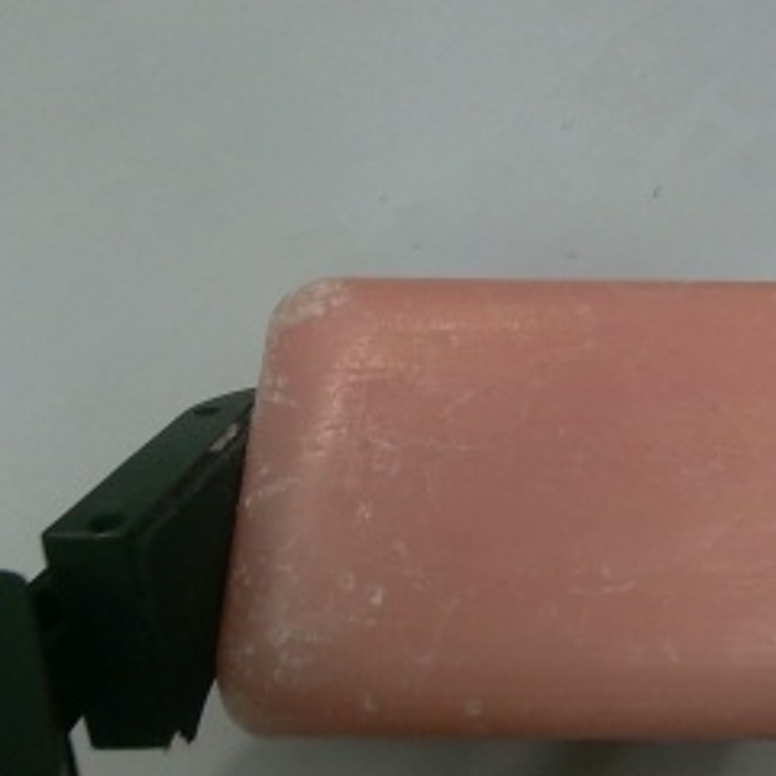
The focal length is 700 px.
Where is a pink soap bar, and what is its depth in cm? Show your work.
Pixel: (586, 541)
Edges: (591, 282), (591, 735)
Apparent size = 735 - 282 = 453 px
Real size ~ 4.8 cm
Depth = focal length * real size / apparent size = 700 * 4.8 / 453 = 7.4 cm
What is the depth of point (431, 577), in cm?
6.8
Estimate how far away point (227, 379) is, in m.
0.132
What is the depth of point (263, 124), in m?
0.161
